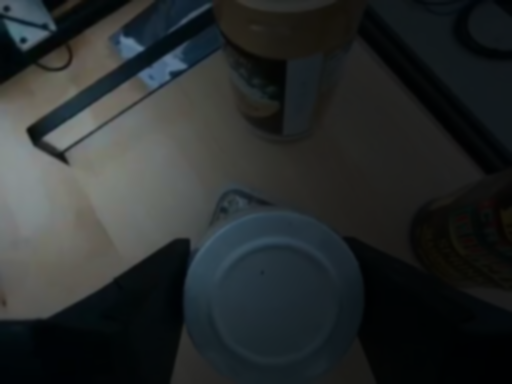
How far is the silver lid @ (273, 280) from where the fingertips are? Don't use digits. Three centimetres
